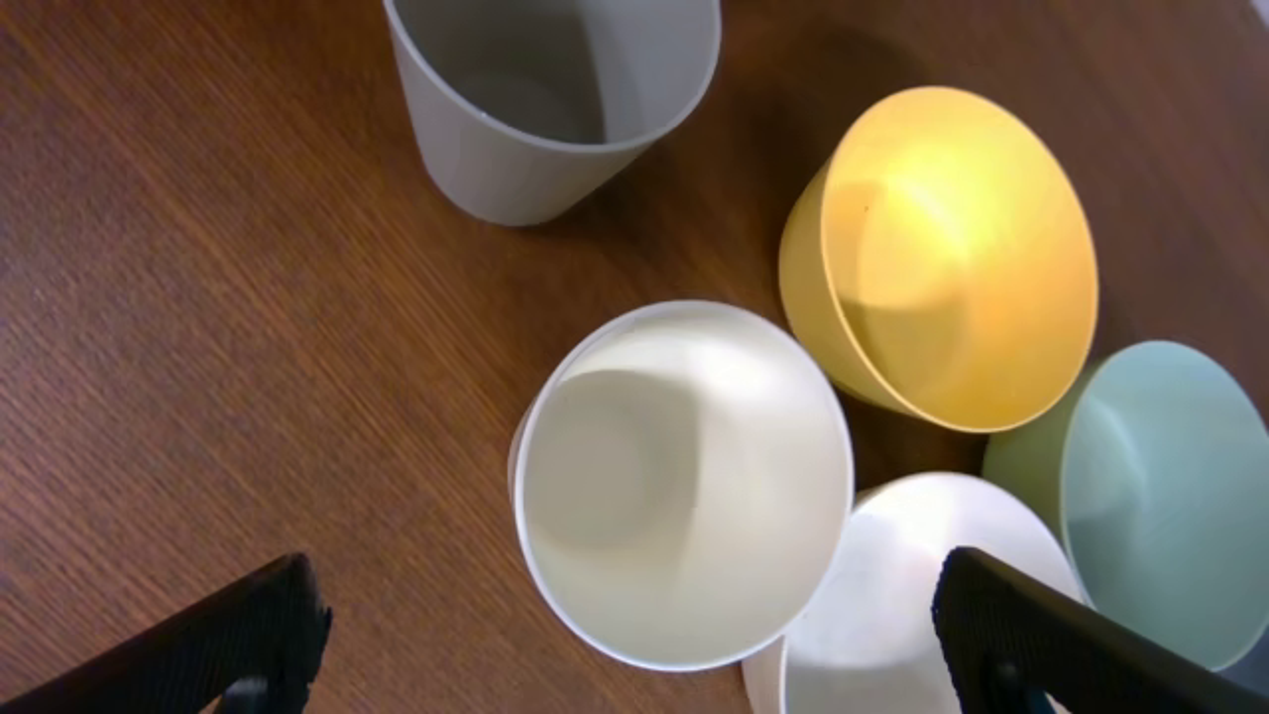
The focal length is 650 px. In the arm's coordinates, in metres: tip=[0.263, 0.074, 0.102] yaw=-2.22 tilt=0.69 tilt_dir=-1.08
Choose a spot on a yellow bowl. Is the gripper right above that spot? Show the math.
Yellow bowl: pixel (940, 264)
Going straight down, the gripper lands at: (515, 521)
Gap right in the image ≈ 0.172 m
Gap up in the image ≈ 0.102 m
Image right, in the arm's axes = (cos(yaw), sin(yaw)) = (cos(-2.22), sin(-2.22)) = (-0.605, -0.797)
Image up, in the arm's axes = (-sin(yaw), cos(yaw)) = (0.797, -0.605)
Move = gap right × image right + gap up × image up = 0.172 × (-0.605, -0.797) + 0.102 × (0.797, -0.605) = (-0.023, -0.199) m
New position = tip + move = (0.263, 0.074) + (-0.023, -0.199) = (0.240, -0.125) m
Length of the move = √((-0.023)² + (-0.199)²) = 0.200 m
Lined up (within 0.02 m)? 0.200 ≥ 0.02, so no
